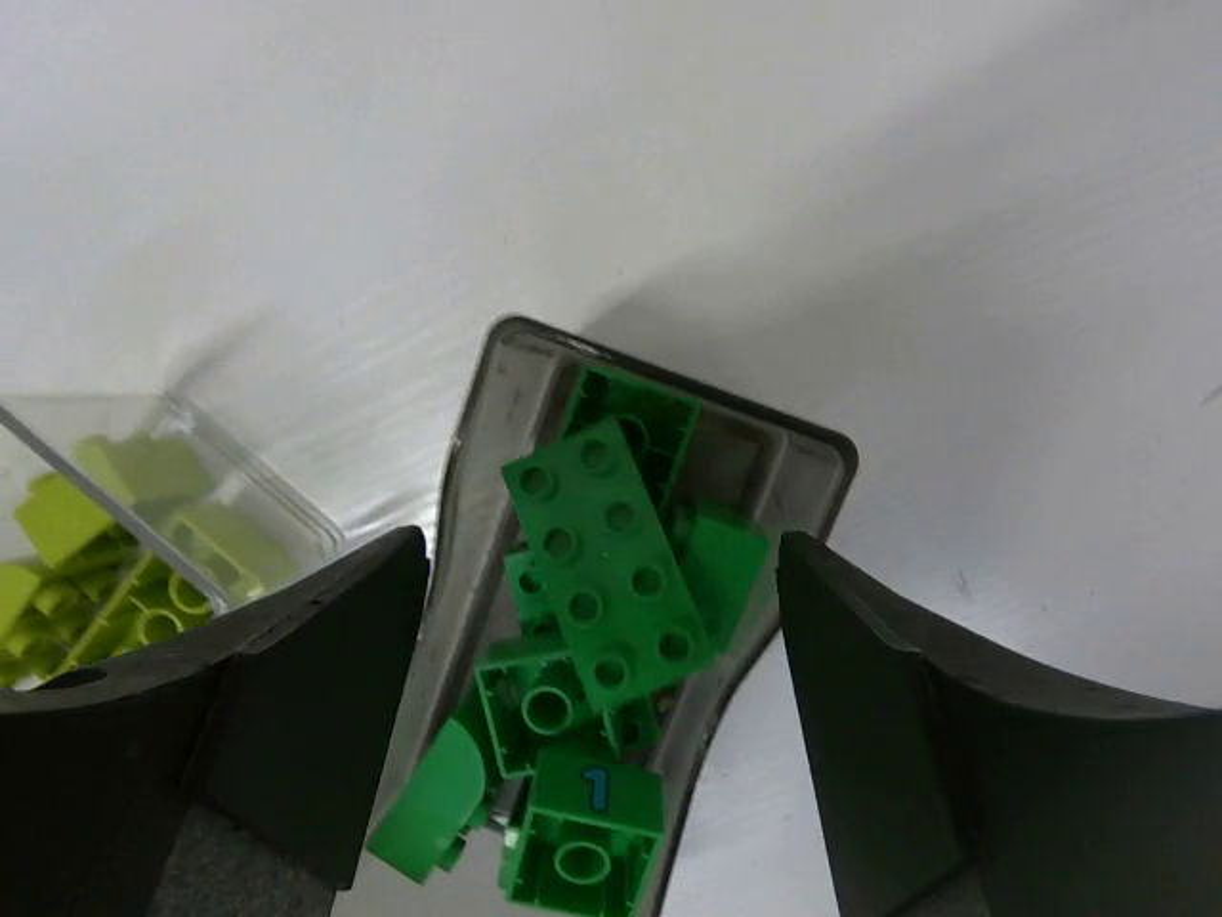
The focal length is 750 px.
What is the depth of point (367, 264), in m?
0.218
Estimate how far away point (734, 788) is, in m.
0.227
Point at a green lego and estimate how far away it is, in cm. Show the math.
Position in the image: (583, 849)
Edge pixels: (524, 820), (655, 855)
Size in the image = √((655 - 524)² + (855 - 820)²) = 136 px
Real size ≈ 3.1 cm
Depth = focal length × real size / size in the image = 750 × 3.1 / 136 = 17.1 cm
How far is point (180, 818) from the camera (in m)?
0.070
